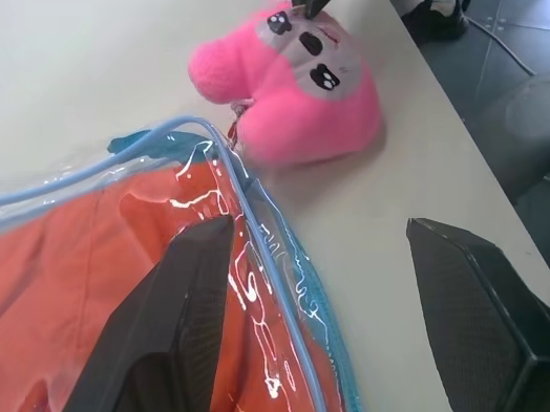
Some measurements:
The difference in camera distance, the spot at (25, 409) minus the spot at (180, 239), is 10.5 cm.
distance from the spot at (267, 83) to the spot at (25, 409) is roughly 18.4 cm
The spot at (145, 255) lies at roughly 20.6 cm from the camera.
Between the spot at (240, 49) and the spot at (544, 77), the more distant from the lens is the spot at (544, 77).
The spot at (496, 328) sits 6.2 cm from the camera.
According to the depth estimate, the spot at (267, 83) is 19.9 cm from the camera.
